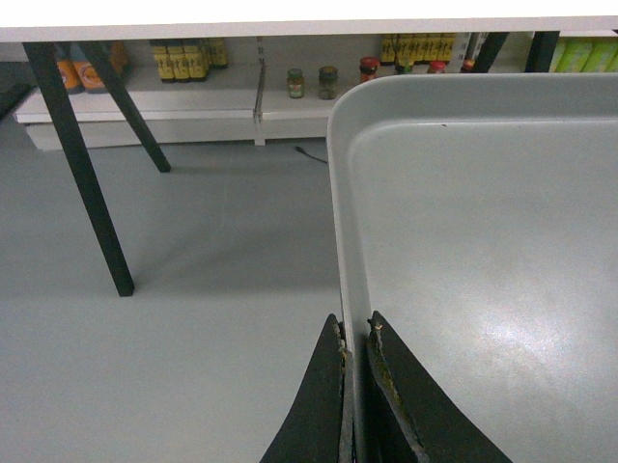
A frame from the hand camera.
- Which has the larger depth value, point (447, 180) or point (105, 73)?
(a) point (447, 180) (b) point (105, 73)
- b
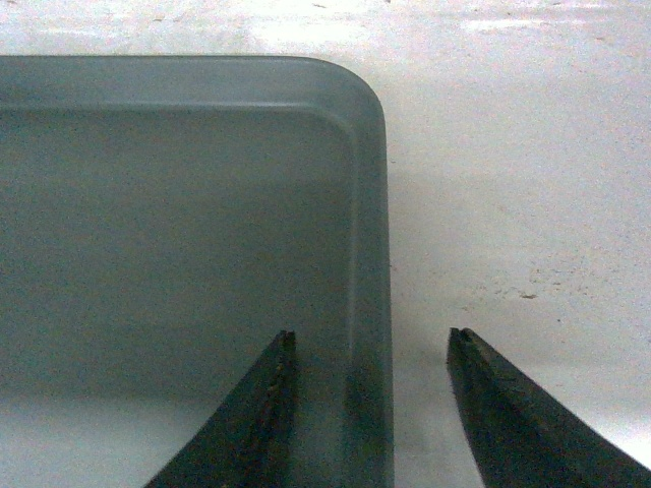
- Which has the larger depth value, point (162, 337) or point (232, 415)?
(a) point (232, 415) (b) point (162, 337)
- b
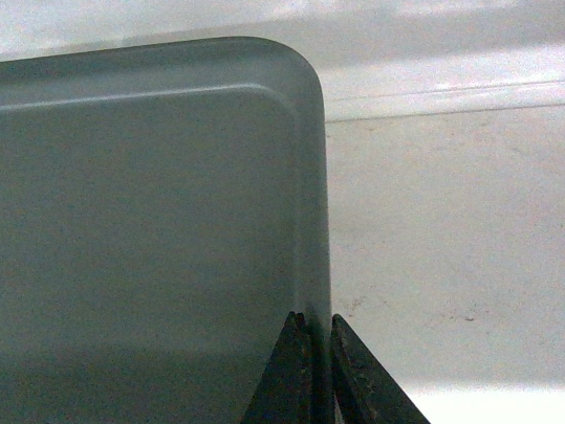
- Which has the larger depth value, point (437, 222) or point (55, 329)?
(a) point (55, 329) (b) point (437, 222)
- b
